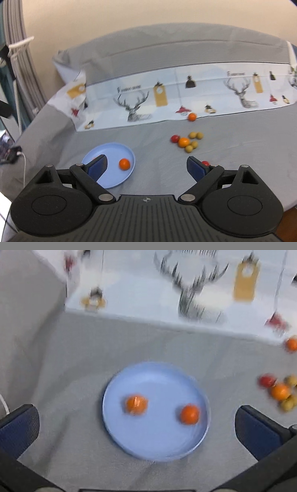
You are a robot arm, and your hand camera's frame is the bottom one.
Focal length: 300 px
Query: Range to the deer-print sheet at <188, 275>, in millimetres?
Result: 749 mm.
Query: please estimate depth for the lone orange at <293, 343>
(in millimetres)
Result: 683 mm.
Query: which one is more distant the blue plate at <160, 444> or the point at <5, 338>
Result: The blue plate at <160, 444>.
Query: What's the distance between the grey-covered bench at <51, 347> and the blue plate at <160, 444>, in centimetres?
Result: 28.7 cm.
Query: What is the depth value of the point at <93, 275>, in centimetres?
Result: 74.6 cm.
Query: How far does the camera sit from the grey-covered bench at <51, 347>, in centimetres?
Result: 58.7 cm.
